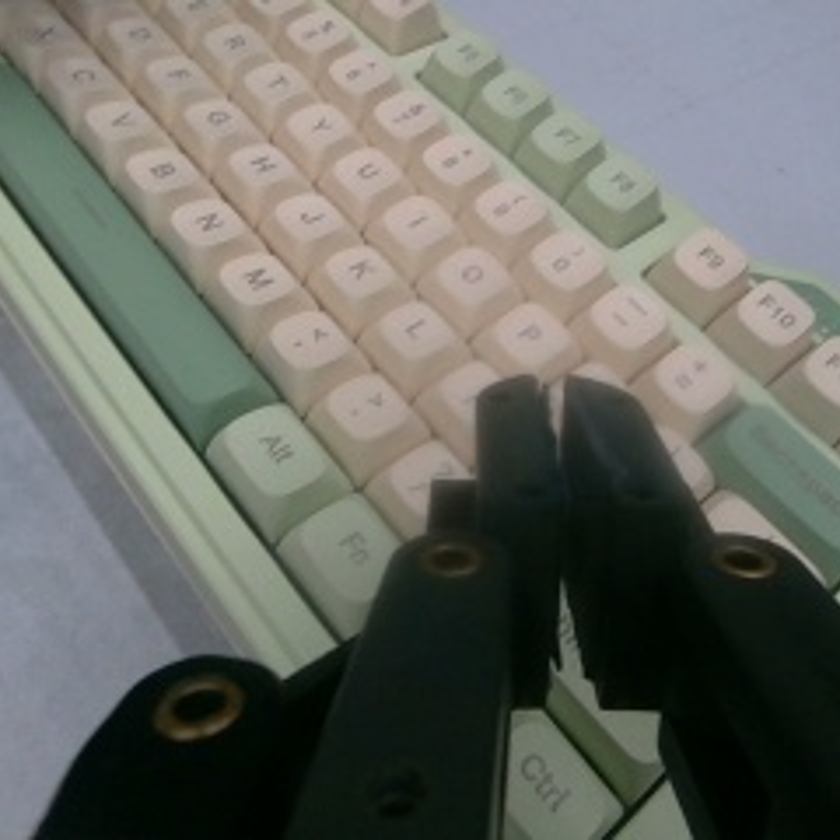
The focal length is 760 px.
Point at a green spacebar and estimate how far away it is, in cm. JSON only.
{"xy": [187, 358], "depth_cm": 14.2}
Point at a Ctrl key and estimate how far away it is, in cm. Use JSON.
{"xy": [558, 799], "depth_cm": 11.1}
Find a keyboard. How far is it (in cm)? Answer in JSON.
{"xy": [302, 225], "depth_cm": 16.3}
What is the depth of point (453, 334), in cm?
15.5
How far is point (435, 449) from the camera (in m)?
0.139
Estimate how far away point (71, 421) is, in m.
0.161
